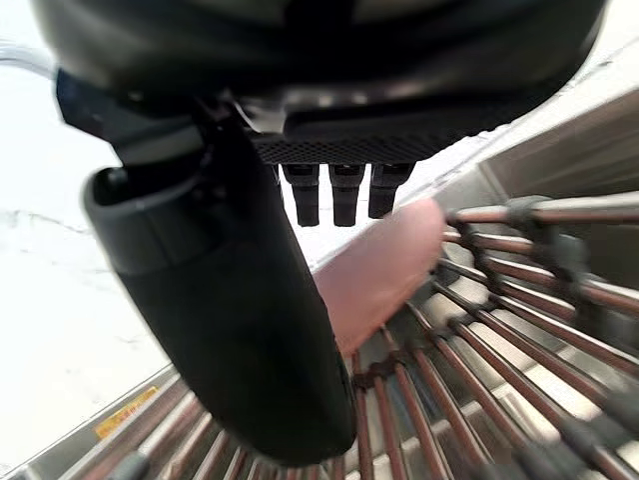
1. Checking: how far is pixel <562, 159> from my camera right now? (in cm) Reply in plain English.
I'd estimate 20.0 cm.
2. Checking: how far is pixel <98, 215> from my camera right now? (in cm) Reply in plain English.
I'd estimate 4.6 cm.
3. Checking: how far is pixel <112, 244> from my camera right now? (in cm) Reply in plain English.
I'd estimate 4.8 cm.
